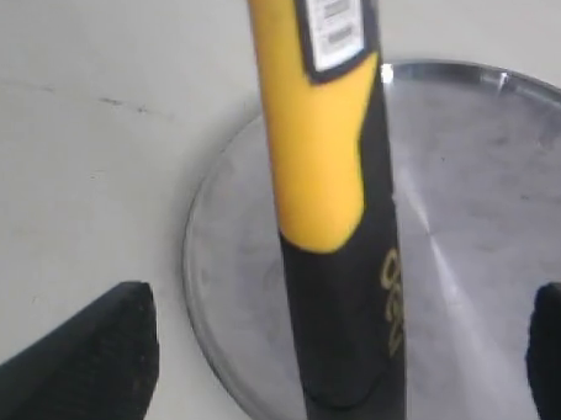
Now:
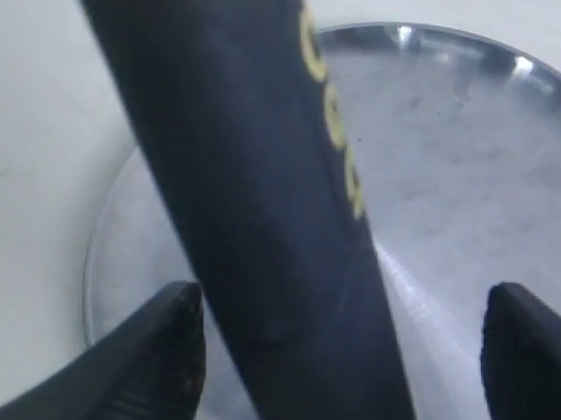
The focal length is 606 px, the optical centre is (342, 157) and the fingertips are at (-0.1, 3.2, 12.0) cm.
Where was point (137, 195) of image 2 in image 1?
[248, 155]
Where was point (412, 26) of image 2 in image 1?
[512, 74]
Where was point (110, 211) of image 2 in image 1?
[225, 159]
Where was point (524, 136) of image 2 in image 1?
out of view
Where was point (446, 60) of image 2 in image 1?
[536, 110]
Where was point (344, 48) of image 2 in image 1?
[447, 79]
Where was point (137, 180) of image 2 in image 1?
[251, 145]
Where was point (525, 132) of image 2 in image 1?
out of view
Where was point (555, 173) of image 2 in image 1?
out of view
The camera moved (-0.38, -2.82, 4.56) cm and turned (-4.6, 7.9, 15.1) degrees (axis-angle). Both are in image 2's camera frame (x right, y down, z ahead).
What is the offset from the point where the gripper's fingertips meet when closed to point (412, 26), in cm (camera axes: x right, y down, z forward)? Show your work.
In image 1: (512, 74)
Lens distortion: small
Corrected for the turn = (512, 74) rotated by (4.6, -7.9, -15.1) degrees = (394, -3)
Shift in y = -3 - 26 = -29 px
Pixels from centre = -3 - 157 = -160 px
Depth = (focal length * move down - pixels from centre * move ahead) / shift = (606 * (-2.82) - (-160) * 4.56) / (-29) = (-1708.92 - (-729.6)) / (-29) = -979.32 / (-29) = 33.8 cm
Right of the camera = (x - centre x) * depth / focal length = (412 - 342) * 33.8 / 606 = 3.9 cm
Down from the camera = (y - centre y) * depth / focal length = (26 - 157) * 33.8 / 606 = -7.3 cm
From the fingertips = (right, down, depth) - fingertips = (3.9, -7.3, 33.8) - (-0.1, 3.2, 12.0) = (4.0, -10.5, 21.8) cm
Is that point where the fingertips would close? no
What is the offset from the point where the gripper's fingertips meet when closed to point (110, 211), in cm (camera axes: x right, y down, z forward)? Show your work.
In image 1: (225, 159)
Lens distortion: small
Corrected for the turn = (225, 159) rotated by (4.6, -7.9, -15.1) degrees = (134, 153)
Shift in y = 153 - 211 = -58 px
Pixels from centre = 153 - 157 = -4 px
Depth = (focal length * move down - pixels from centre * move ahead) / shift = (606 * (-2.82) - (-4) * 4.56) / (-58) = (-1708.92 - (-18.24)) / (-58) = -1690.68 / (-58) = 29.1 cm
Right of the camera = (x - centre x) * depth / focal length = (110 - 342) * 29.1 / 606 = -11.1 cm
Down from the camera = (y - centre y) * depth / focal length = (211 - 157) * 29.1 / 606 = 2.6 cm
From the fingertips = (right, down, depth) - fingertips = (-11.1, 2.6, 29.1) - (-0.1, 3.2, 12.0) = (-11.0, -0.6, 17.1) cm
Is that point where the fingertips would close? no
